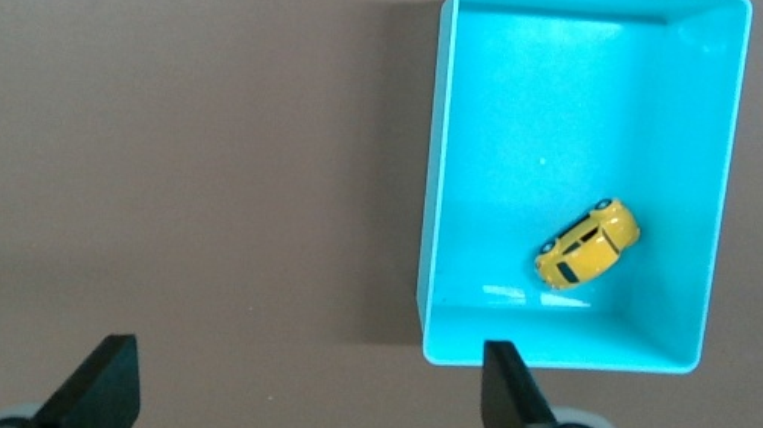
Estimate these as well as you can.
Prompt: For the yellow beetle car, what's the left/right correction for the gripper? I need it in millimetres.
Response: 220 mm to the right

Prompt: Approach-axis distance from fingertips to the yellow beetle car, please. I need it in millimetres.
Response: 373 mm

